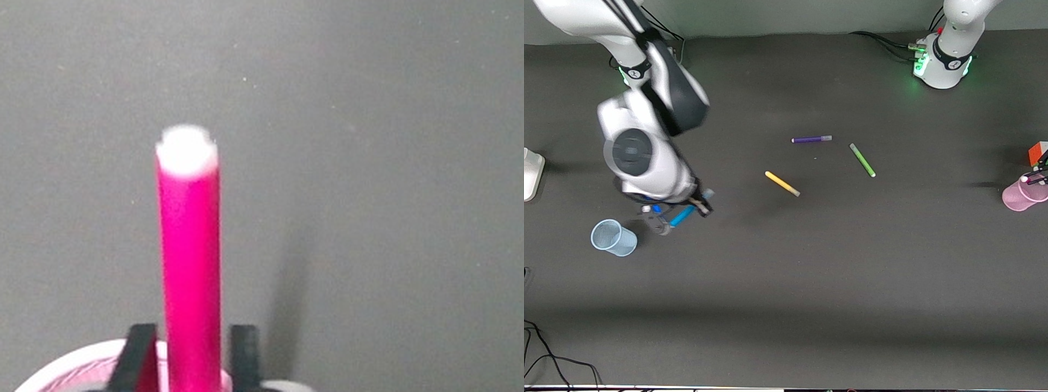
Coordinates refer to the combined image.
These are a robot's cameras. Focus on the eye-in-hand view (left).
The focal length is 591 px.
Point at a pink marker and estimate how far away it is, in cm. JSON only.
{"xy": [190, 278], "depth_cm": 14.1}
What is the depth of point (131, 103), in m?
0.350
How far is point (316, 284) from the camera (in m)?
0.301
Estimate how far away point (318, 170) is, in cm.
33.7
